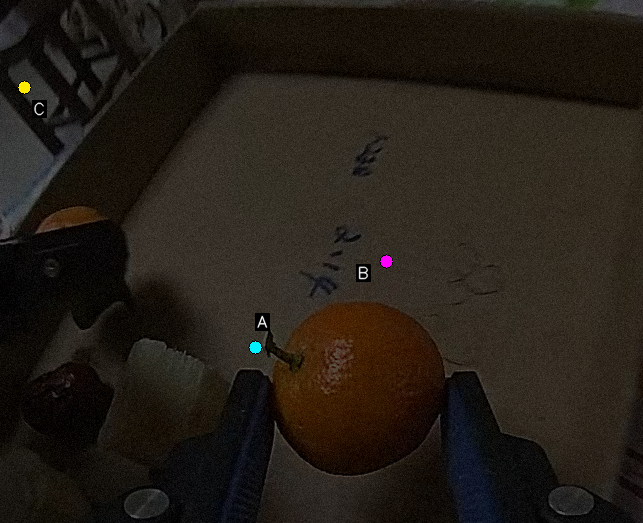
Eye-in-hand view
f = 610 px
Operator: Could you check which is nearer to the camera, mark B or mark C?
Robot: mark B
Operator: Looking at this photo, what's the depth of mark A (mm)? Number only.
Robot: 191
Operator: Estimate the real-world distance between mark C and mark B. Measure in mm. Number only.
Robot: 2544
